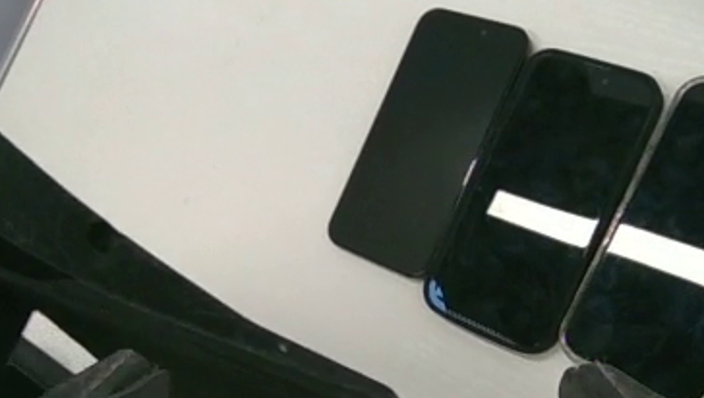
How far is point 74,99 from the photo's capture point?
0.616 meters

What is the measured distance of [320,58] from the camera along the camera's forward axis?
20.56 inches

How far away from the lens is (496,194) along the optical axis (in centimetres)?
43.5

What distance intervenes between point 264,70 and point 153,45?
100 millimetres

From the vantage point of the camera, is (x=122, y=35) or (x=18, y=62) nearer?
(x=122, y=35)

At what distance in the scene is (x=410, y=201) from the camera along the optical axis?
0.459 m

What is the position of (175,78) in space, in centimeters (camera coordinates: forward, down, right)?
(57.5, -8.0, -11.9)

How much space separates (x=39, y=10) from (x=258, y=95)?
0.768 feet

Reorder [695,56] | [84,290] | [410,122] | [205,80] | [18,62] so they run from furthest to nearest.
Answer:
[18,62] > [205,80] > [410,122] > [695,56] > [84,290]

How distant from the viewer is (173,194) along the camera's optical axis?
0.549 m

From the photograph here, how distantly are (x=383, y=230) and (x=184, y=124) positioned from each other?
17.4cm

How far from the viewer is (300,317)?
479 mm

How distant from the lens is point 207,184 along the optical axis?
21.15 inches

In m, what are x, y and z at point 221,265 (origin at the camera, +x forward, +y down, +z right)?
(0.514, 0.042, -0.080)

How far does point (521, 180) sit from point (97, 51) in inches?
13.50

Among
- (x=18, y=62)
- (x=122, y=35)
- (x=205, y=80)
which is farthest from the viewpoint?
(x=18, y=62)

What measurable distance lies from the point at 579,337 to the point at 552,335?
0.013m

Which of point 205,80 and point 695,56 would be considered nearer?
point 695,56

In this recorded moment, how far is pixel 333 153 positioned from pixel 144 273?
1.028ft

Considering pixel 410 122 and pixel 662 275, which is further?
pixel 410 122

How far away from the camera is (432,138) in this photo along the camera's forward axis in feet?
1.519

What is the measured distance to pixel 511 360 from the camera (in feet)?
1.361

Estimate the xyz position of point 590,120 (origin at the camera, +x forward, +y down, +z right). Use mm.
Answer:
(423, -39, 121)
